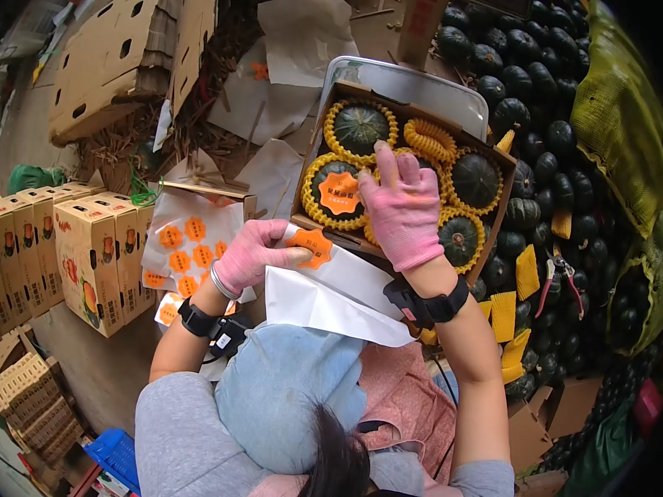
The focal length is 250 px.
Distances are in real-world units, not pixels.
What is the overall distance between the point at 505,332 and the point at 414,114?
505mm

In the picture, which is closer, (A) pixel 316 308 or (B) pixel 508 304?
(A) pixel 316 308

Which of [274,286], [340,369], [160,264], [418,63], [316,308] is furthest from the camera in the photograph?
[160,264]

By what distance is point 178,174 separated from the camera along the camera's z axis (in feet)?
1.637

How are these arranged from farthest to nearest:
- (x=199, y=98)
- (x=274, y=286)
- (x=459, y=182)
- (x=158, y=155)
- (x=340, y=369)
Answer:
(x=158, y=155) > (x=199, y=98) > (x=459, y=182) > (x=274, y=286) > (x=340, y=369)

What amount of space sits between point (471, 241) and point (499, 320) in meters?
0.274

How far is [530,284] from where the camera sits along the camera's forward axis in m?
0.444

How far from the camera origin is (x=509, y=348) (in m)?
0.493

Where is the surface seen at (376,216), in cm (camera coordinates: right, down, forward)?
(4.9, -3.5, 27.1)

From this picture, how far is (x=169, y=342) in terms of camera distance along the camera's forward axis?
0.263 metres

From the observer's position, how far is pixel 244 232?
0.953 ft

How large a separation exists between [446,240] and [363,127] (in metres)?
0.200

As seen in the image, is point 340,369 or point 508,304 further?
point 508,304

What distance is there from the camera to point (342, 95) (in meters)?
0.321

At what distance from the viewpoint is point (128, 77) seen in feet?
1.001

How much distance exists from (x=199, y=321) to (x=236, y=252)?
103 mm

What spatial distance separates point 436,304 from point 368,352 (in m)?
0.198

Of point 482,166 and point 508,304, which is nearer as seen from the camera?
point 482,166

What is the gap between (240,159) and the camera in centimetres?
50.0

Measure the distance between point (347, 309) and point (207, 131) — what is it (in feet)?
1.538

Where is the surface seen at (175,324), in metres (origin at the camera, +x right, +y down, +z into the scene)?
(-0.200, 0.100, 0.274)

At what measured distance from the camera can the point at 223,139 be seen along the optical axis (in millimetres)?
475

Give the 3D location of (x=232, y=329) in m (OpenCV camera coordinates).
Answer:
(-0.125, 0.104, 0.294)
